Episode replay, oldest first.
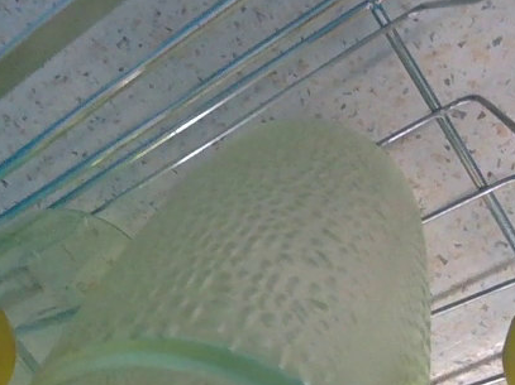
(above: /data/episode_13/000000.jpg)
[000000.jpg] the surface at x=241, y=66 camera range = 19.0 centimetres
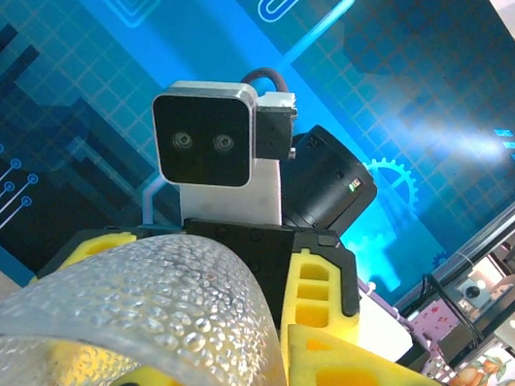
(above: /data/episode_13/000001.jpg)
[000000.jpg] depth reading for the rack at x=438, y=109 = 18.0 centimetres
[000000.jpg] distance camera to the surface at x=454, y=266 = 19.3 centimetres
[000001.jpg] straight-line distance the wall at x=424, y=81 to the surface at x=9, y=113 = 72.6 centimetres
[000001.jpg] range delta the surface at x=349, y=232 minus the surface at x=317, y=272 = 58.4 centimetres
